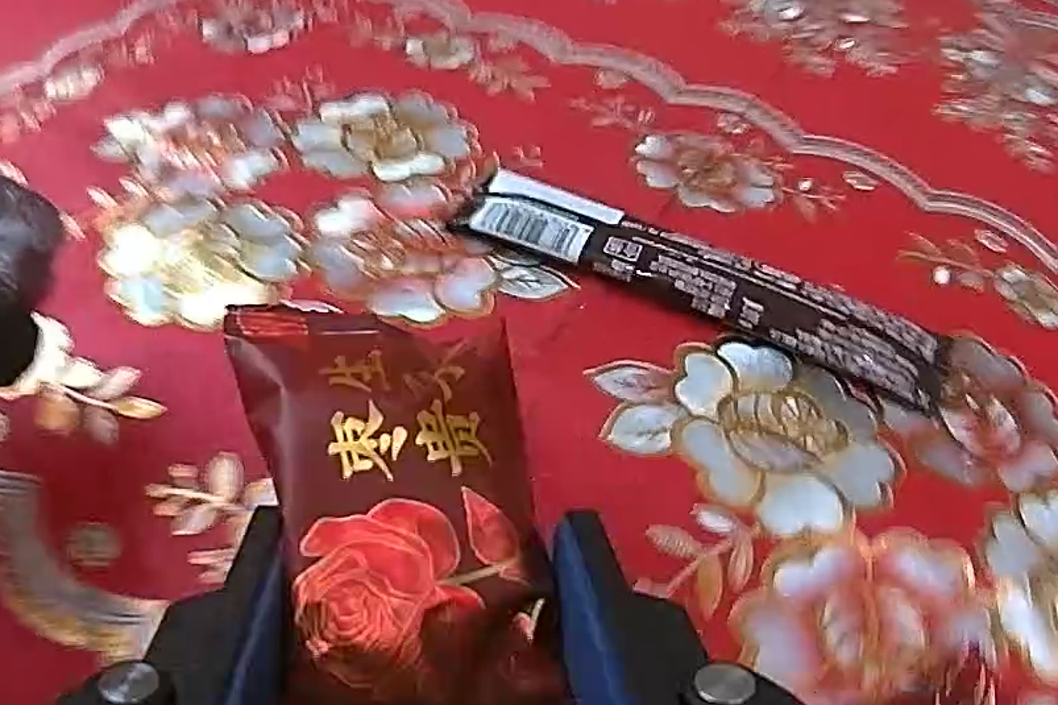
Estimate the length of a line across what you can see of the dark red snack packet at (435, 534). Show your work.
True size ~ 3.3 cm
Edge pixels: (288, 548), (533, 526)
Apparent size = sqrt((533 - 288)**2 + (548 - 526)**2) = 246 px
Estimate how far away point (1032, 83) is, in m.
0.30
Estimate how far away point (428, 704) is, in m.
0.09
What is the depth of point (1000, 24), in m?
0.35
